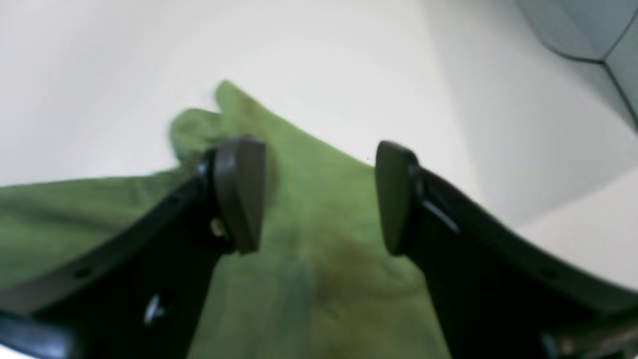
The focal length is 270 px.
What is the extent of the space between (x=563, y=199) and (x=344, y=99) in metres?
0.179

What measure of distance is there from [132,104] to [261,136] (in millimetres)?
111

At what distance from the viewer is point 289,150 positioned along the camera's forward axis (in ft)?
0.658

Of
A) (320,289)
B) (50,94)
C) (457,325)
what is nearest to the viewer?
(457,325)

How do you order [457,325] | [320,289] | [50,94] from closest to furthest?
[457,325] < [320,289] < [50,94]

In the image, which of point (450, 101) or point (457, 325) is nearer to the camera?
point (457, 325)

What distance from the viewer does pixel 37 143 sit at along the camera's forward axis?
0.647ft

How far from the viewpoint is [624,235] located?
0.606ft

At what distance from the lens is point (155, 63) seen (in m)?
0.239

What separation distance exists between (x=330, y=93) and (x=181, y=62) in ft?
0.444

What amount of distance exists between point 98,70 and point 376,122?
0.241 m

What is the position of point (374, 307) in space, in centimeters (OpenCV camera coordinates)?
(3.1, 7.4, 15.7)

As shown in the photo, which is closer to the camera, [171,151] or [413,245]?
[413,245]

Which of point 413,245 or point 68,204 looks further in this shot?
point 68,204

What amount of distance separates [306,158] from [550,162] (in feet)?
0.619

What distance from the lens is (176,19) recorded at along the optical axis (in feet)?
0.875

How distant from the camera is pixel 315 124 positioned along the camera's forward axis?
0.710 feet

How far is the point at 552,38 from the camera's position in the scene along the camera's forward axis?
0.277 meters

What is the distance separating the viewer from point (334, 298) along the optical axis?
0.518 feet

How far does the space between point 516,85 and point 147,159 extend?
1.033 ft

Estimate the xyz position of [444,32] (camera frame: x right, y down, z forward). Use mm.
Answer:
(127, -150, 276)

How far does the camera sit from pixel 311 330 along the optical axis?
0.496 feet

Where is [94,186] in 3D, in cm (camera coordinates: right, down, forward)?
(-15.1, 0.5, 18.2)
